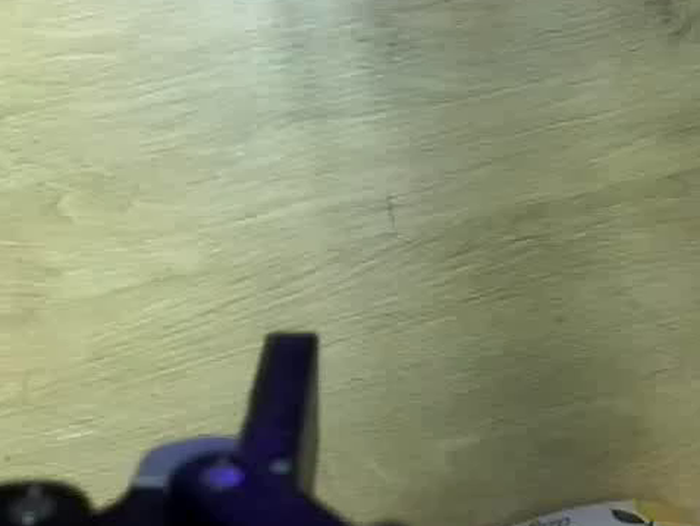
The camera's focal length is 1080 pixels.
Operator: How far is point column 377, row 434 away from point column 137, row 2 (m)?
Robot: 0.234
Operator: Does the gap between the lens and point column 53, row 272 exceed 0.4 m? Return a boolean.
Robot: true
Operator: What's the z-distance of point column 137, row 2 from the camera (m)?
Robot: 0.489
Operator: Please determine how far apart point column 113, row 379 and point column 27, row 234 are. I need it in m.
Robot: 0.081
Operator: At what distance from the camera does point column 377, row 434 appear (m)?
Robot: 0.533
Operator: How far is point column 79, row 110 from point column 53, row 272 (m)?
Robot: 0.078
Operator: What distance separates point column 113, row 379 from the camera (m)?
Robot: 0.525
